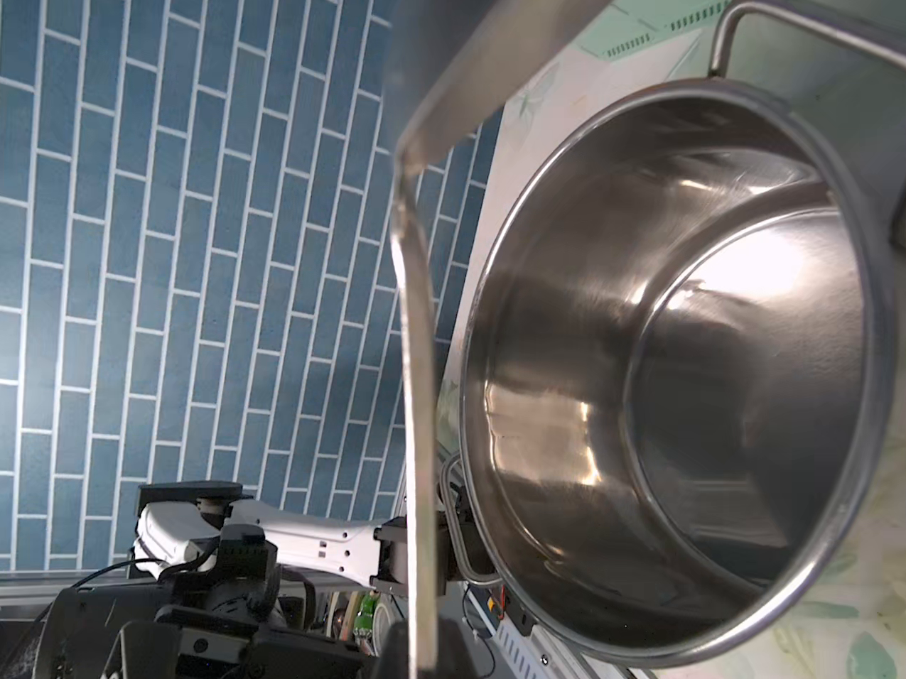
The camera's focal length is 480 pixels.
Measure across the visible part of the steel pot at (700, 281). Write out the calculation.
True span ≈ 22.6 cm
Opposite edges: (653, 88), (799, 597)
Apparent span = √((799 − 653)² + (597 − 88)²) = 530 px
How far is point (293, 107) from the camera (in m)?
0.68
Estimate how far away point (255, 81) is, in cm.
65.1
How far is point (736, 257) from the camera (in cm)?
34.3
